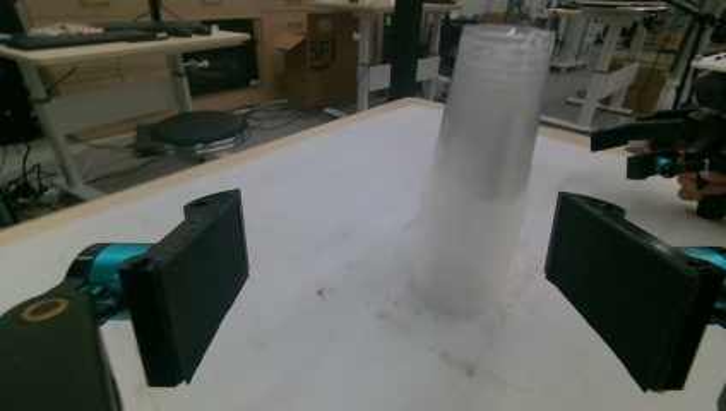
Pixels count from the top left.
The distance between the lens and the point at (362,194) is 0.423 m.
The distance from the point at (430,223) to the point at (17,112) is 2.303 m.
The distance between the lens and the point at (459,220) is 0.234 m.
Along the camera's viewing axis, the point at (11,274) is 0.288 m out.
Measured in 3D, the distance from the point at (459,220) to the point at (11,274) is 0.342 m.
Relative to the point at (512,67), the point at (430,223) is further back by 0.060 m.
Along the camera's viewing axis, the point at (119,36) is 1.281 m out.
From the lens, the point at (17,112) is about 1.754 m away.
